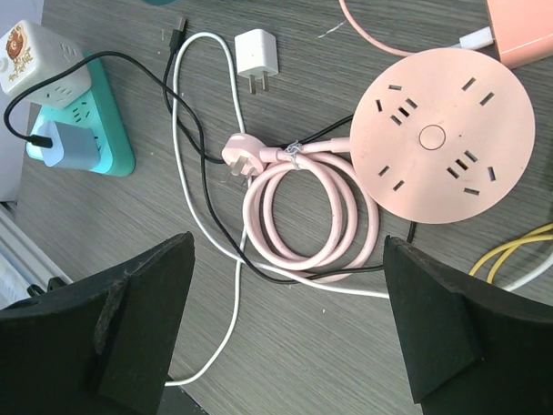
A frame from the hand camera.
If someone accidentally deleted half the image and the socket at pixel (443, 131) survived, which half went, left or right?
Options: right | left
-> left
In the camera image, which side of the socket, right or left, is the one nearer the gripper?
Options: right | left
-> left
